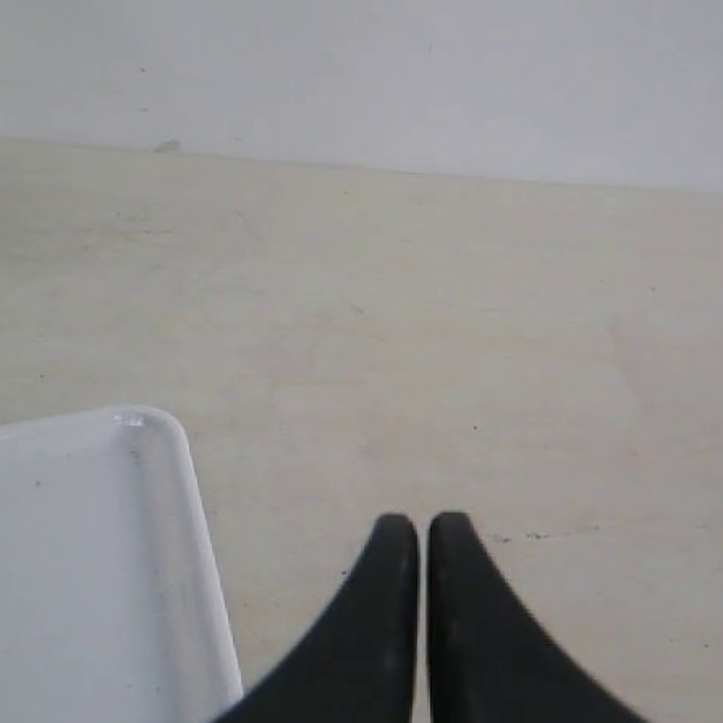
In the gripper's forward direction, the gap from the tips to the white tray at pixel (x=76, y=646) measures 0.139 metres.
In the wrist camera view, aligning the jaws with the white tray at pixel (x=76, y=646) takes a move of 0.128 metres left and 0.132 metres down.
